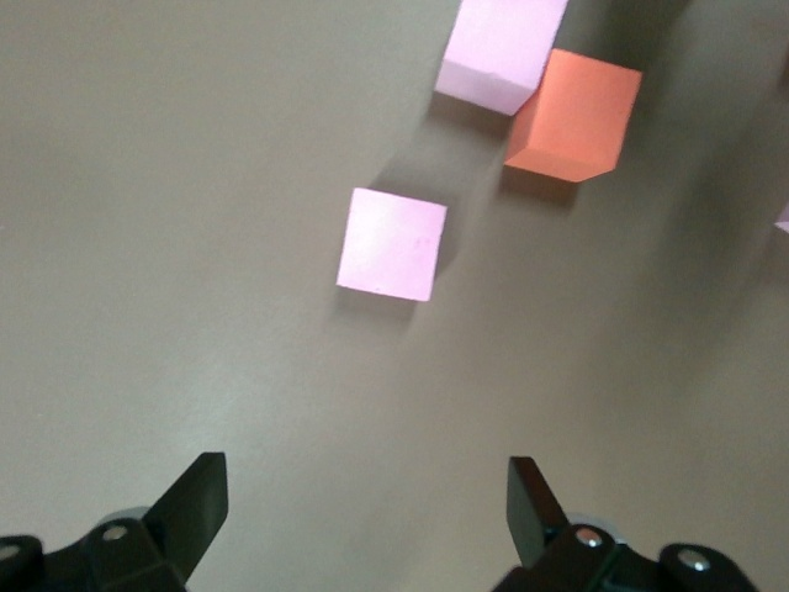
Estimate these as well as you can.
1. Does the pink block at column 392, row 233 need to move down or up in the image so that it reaches the red block at column 568, row 130?
a. up
b. down
a
2. left or right: which way does the pink block at column 392, row 233 go to reach the red block at column 568, row 130?
a. left
b. right
b
3. If the camera-carrying gripper advances 6.2 cm, do the fingertips stop short of the point even with the red block at column 568, row 130?
a. Yes
b. No
a
